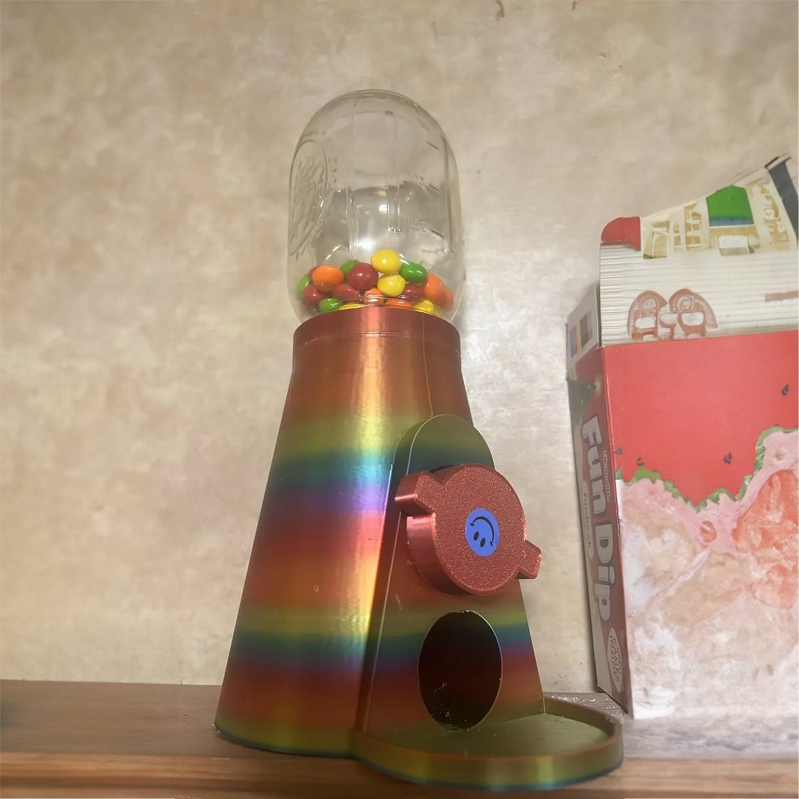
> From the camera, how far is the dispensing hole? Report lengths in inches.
18.3 inches.
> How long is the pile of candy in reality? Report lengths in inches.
2.7 inches.
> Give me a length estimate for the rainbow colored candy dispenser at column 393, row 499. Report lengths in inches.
11.0 inches.
